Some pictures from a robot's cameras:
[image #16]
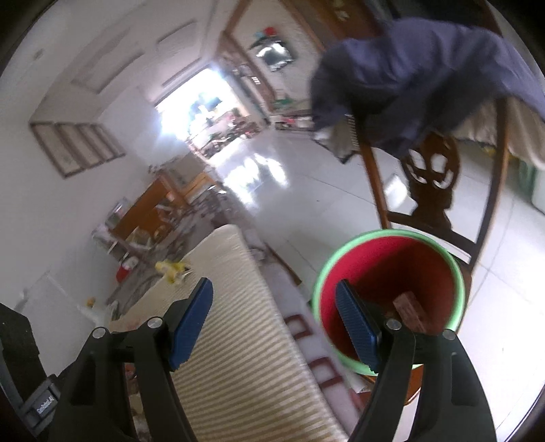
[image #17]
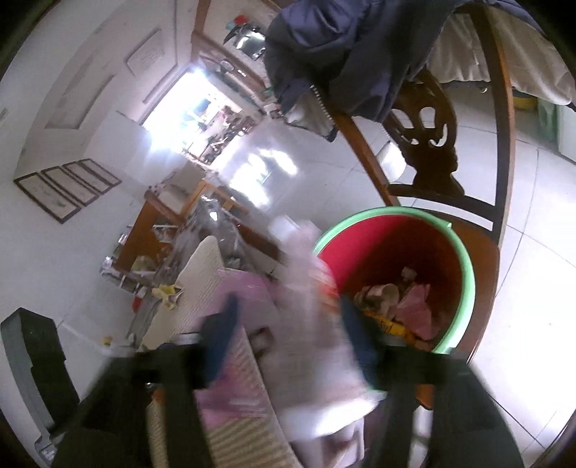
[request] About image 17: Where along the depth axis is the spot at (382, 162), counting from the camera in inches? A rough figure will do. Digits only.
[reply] 21
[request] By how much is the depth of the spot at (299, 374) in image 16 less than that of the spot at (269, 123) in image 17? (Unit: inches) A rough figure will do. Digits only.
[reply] 139
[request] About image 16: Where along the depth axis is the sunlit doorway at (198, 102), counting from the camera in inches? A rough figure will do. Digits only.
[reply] 163
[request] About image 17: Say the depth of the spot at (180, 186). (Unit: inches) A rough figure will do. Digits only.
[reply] 124
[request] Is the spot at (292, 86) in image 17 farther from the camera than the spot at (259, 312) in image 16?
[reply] yep
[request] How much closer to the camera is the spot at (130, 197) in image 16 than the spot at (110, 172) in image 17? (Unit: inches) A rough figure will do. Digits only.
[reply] 24
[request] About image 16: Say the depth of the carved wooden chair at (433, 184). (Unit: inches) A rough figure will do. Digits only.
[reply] 15
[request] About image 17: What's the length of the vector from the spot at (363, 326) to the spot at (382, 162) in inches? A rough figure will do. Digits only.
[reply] 22
